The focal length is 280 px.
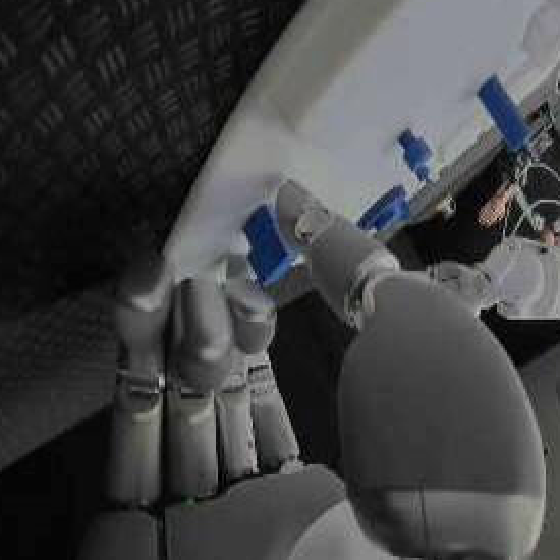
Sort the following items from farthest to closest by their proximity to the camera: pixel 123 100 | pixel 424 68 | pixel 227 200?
pixel 227 200, pixel 424 68, pixel 123 100

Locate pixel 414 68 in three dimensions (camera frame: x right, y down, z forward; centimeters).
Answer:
(4.1, -5.5, 7.2)

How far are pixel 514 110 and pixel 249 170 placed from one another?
14.1 centimetres

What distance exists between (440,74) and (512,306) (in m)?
0.375

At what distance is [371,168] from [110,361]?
17.9cm

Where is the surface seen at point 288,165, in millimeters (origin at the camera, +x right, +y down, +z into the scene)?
(3, -37, 109)

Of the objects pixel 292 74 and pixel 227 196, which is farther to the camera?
pixel 227 196

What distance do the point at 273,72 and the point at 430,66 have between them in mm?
55

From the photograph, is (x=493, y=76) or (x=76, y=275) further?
(x=493, y=76)

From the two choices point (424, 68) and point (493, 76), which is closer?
point (424, 68)

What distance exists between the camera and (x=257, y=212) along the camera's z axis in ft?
0.395

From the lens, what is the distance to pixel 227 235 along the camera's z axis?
0.124m

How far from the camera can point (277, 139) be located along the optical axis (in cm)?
9.1

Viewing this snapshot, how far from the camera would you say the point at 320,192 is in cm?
15.1

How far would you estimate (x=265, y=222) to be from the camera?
118 millimetres

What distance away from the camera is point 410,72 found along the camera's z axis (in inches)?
2.88

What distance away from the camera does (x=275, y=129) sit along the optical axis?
8.5cm

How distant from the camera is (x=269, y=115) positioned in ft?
0.255

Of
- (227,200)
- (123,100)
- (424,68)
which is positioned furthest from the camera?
(227,200)

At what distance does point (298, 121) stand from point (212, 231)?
0.057 m

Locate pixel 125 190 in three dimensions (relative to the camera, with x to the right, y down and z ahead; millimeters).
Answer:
(-46, -22, 74)

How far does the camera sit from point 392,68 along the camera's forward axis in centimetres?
6.7

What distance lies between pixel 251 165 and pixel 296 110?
2.9cm
